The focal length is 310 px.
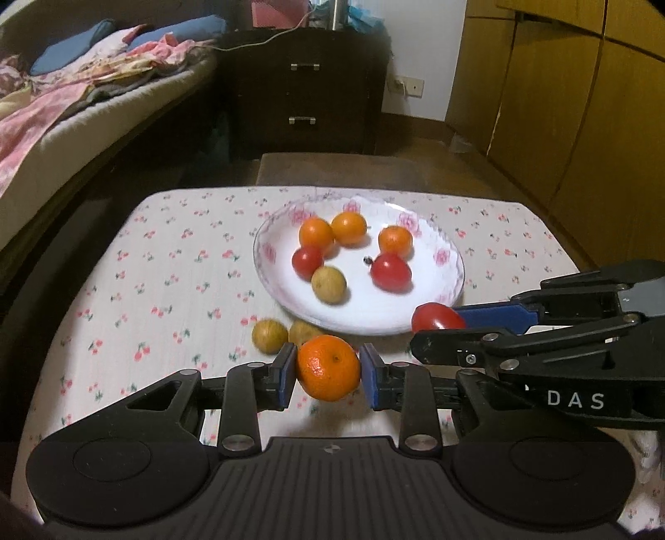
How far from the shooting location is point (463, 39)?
1.006 metres

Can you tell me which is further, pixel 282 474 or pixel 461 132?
pixel 461 132

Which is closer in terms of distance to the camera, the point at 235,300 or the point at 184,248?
the point at 235,300

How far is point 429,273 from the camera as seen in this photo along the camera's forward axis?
280mm

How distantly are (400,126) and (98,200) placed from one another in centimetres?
140.0

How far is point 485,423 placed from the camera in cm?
6.4

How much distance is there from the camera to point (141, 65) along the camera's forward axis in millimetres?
380

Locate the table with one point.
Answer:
(166, 258)

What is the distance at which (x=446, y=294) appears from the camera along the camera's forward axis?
241 mm

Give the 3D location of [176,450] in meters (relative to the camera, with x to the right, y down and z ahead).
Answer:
(-0.034, 0.037, 0.054)

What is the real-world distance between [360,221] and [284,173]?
22.3 cm

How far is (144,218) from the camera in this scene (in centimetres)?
32.6

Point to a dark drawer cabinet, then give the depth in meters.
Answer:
(304, 87), 0.887 meters

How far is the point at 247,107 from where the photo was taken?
90.9cm

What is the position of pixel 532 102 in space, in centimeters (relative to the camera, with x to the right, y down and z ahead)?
(65.7, -57.9, 73.7)

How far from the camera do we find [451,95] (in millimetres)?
1235

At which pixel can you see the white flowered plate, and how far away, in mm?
(374, 309), 252 mm

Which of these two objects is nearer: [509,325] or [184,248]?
[509,325]

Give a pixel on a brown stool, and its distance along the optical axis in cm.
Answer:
(333,170), 47.6 cm

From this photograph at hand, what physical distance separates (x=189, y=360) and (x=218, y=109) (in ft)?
3.047

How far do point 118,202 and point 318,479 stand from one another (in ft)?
1.423
